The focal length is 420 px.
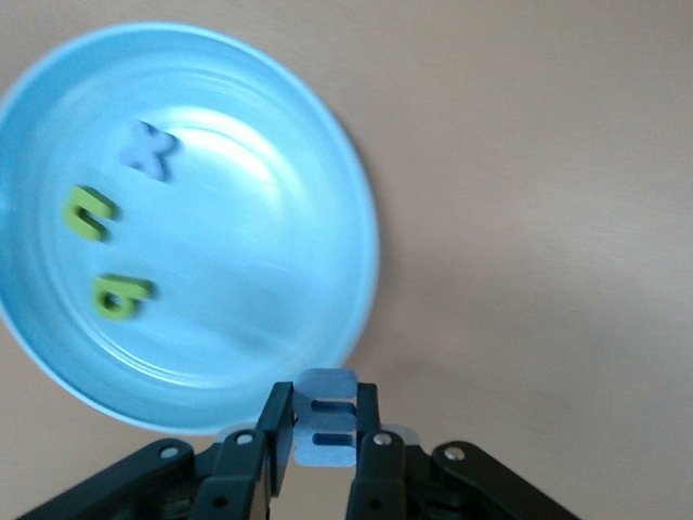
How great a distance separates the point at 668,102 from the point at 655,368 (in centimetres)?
13.7

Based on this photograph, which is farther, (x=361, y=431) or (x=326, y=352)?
(x=326, y=352)

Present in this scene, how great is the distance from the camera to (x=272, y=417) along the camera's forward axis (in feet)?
0.44

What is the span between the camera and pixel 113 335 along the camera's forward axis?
236 mm

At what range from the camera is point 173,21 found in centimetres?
20.7

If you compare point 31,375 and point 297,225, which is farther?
point 31,375

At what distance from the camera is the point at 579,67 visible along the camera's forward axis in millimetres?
198

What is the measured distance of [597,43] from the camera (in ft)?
0.64

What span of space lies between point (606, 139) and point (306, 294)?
0.551 ft

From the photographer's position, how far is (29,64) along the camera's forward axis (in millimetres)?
216

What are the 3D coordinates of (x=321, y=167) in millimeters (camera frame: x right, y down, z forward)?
(-14, -47, 205)

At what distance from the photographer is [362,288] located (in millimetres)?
199

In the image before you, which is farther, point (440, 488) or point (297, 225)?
point (297, 225)

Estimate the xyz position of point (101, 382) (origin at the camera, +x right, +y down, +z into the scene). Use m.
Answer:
(-0.138, 0.065, 0.230)

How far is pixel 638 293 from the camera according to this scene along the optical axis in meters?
0.22

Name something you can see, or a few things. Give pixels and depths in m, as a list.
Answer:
- pale blue foam letter (325, 425): 0.151 m
- blue plate (249, 238): 0.221 m

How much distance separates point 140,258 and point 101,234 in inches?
0.90

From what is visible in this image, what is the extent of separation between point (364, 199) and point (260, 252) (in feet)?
0.22
